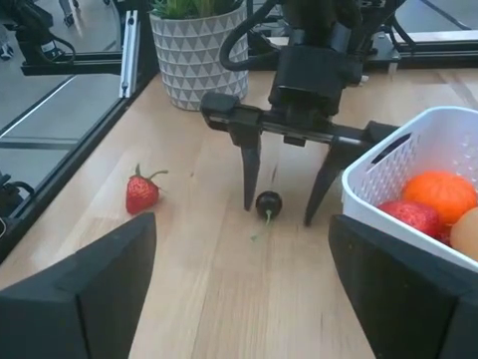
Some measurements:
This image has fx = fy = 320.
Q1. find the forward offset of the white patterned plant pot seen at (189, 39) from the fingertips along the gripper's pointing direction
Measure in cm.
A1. approx. 34.7 cm

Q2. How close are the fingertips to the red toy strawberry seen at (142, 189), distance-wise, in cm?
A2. approx. 21.4 cm

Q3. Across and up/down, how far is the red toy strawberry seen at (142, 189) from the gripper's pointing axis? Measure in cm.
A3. left by 8.1 cm, then down by 6.4 cm

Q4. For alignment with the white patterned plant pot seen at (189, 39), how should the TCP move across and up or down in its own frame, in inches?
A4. left by 1.8 in, then up by 3.0 in

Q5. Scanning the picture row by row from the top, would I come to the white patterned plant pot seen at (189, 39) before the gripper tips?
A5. yes

